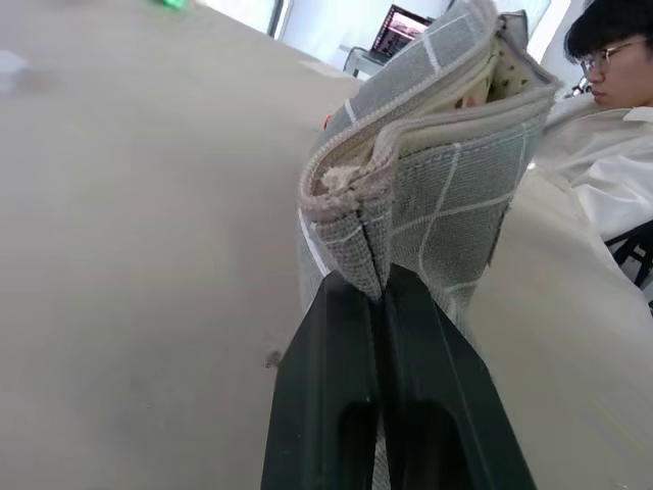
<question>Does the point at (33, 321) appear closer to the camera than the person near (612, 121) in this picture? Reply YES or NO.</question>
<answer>YES</answer>
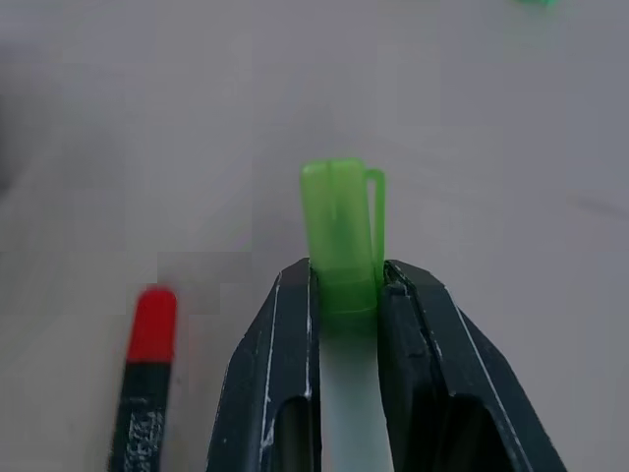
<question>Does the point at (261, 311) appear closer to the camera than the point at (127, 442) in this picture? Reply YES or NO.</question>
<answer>YES</answer>
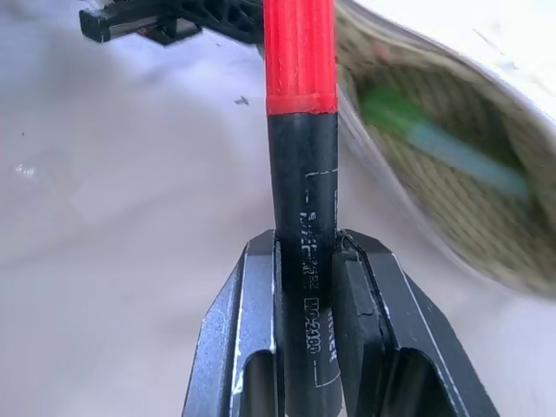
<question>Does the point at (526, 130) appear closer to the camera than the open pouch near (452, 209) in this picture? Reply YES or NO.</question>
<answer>YES</answer>
